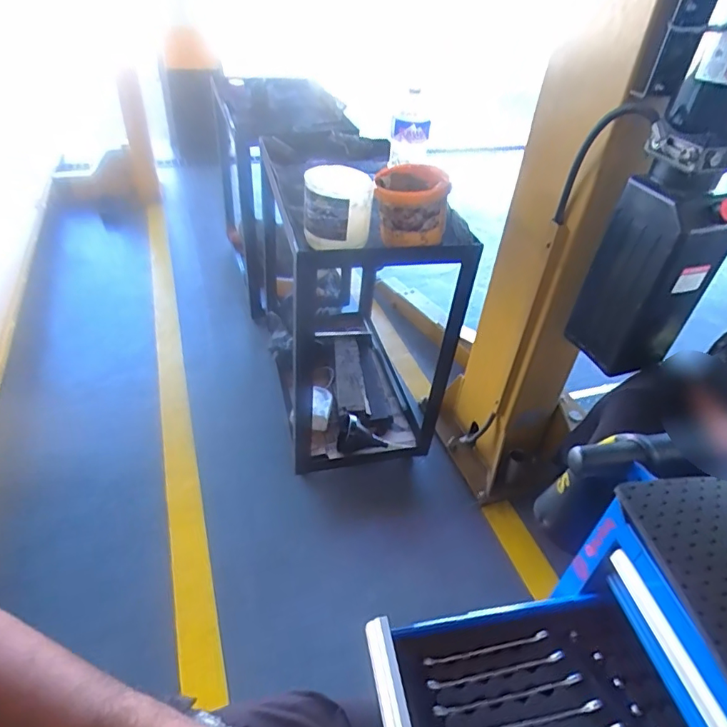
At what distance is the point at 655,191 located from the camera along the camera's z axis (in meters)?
1.116

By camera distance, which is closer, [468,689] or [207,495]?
[468,689]

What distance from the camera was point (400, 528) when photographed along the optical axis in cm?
169.4

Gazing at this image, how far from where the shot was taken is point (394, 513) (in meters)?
1.717

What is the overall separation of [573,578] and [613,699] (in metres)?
0.128

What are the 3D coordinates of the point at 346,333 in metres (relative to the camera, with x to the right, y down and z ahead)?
(-0.075, -0.135, 2.289)

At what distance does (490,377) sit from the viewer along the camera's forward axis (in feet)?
6.424

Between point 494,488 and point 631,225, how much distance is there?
0.965m

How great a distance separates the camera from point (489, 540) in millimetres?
1757

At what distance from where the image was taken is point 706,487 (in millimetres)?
558

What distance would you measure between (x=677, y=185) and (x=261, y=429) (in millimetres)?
1413

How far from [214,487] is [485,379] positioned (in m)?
1.058

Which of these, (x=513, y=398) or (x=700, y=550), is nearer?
(x=700, y=550)

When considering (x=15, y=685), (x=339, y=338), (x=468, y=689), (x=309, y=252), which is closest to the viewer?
(x=15, y=685)

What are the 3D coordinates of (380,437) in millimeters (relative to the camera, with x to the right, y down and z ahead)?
(60, 263, 1827)

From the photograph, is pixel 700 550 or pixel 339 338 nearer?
pixel 700 550

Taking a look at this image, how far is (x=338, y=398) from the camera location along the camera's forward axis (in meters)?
2.001

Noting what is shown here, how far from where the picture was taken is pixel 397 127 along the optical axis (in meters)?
1.607

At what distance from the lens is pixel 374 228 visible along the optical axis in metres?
1.477

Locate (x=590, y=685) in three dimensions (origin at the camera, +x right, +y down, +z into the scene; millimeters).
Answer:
(247, 349, 557)

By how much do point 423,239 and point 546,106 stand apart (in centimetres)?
52.8

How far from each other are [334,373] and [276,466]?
19.16 inches

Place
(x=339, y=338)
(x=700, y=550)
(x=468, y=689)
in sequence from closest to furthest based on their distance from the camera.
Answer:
1. (x=700, y=550)
2. (x=468, y=689)
3. (x=339, y=338)
